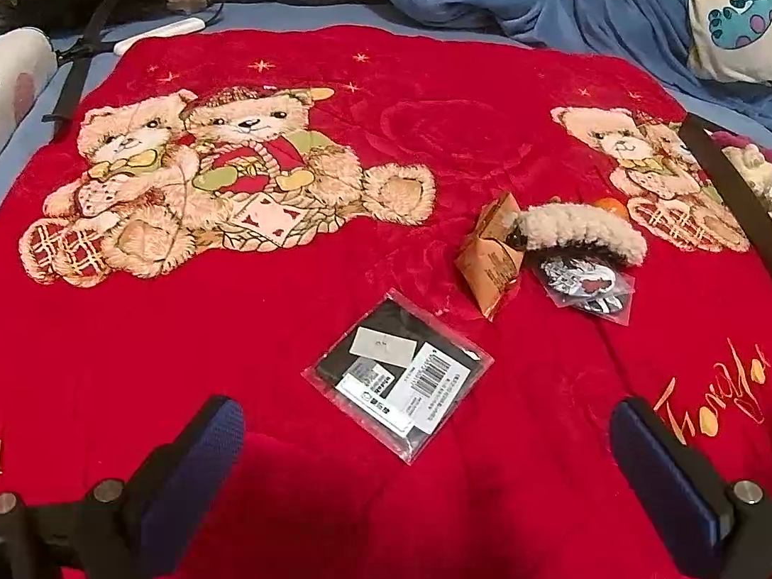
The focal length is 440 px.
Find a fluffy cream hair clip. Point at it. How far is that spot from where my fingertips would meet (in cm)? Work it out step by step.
Where the fingertips would meet: at (425, 382), depth: about 13.1 cm
Fluffy cream hair clip: at (589, 229), depth: about 29.5 cm
Ahead = object depth - fingertip depth = 29.5 - 13.1 = 16.4 cm
Right of the fingertips: about 11.7 cm
Down from the fingertips: about -6.3 cm
Total distance = sqrt(ahead^2 + right^2 + down^2) = sqrt(16.4^2 + 11.7^2 + (-6.3)^2) = 21.1 cm
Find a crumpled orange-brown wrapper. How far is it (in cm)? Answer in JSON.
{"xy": [491, 254], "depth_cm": 26.8}
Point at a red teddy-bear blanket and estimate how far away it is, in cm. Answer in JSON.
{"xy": [255, 531], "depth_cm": 16.2}
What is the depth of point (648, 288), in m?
0.316
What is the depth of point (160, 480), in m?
0.066
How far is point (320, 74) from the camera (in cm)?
48.7
